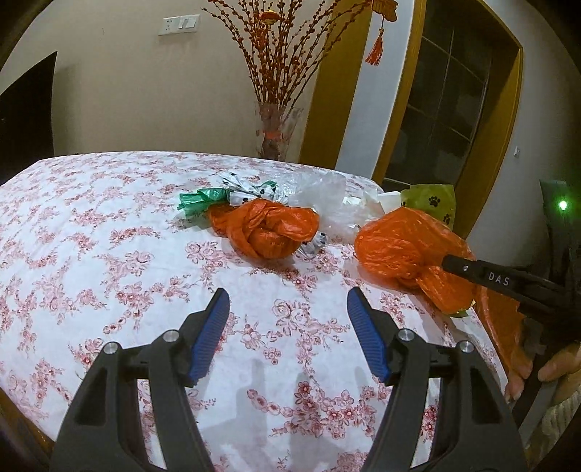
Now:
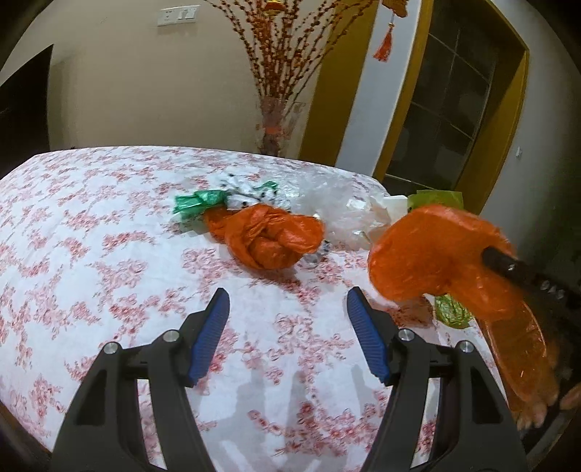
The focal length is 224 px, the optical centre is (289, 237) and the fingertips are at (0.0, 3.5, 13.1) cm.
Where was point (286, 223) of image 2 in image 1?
[283, 215]
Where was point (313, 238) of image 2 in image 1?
[309, 227]
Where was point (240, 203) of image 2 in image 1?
[241, 199]
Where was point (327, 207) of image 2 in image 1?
[323, 202]
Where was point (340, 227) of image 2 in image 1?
[336, 221]
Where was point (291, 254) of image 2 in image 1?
[289, 243]
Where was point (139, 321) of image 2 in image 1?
[144, 305]
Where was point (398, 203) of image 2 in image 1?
[392, 199]
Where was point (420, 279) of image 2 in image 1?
[413, 267]
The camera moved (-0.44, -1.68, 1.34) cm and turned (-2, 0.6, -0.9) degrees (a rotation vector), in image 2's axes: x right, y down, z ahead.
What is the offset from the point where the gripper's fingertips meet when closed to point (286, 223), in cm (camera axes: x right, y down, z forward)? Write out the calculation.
In image 1: (283, 215)
Lens distortion: small
Without the rotation = (283, 215) rotated by (2, -0.6, 0.9) degrees = (281, 207)
Disparity in y = 207 − 223 = -16 px
Pixels from centre = 207 − 237 = -30 px
Depth = (focal length × move down − pixels from centre × move ahead) ÷ disparity = (224 × (-1.68) − (-30) × 1.34) ÷ (-16) = (-376.32 − (-40.2)) ÷ (-16) = -336.12 ÷ (-16) = 21.0 cm
Right of the camera = (x − centre x) × depth ÷ focal length = (286 − 289) × 21.0 ÷ 224 = -0.3 cm
Down from the camera = (y − centre y) × depth ÷ focal length = (223 − 237) × 21.0 ÷ 224 = -1.3 cm
From the fingertips = (right, down, depth) − fingertips = (-0.3, -1.3, 21.0) − (0.0, 3.5, 13.1) = (-0.3, -4.8, 7.9) cm
Is that point where the fingertips would close? no
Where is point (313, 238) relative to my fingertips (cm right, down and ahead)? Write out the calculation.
In image 1: (309, 227)
Lens distortion: small
Without the rotation = (309, 227) rotated by (2, -0.6, 0.9) degrees = (307, 219)
Disparity in y = 219 − 238 = -19 px
Pixels from centre = 219 − 237 = -18 px
Depth = (focal length × move down − pixels from centre × move ahead) ÷ disparity = (224 × (-1.68) − (-18) × 1.34) ÷ (-19) = (-376.32 − (-24.12)) ÷ (-19) = -352.2 ÷ (-19) = 18.5 cm
Right of the camera = (x − centre x) × depth ÷ focal length = (313 − 289) × 18.5 ÷ 224 = 2.0 cm
Down from the camera = (y − centre y) × depth ÷ focal length = (238 − 237) × 18.5 ÷ 224 = 0.1 cm
From the fingertips = (right, down, depth) − fingertips = (2.0, 0.1, 18.5) − (0.0, 3.5, 13.1) = (2.0, -3.4, 5.4) cm
Is that point where the fingertips would close? no
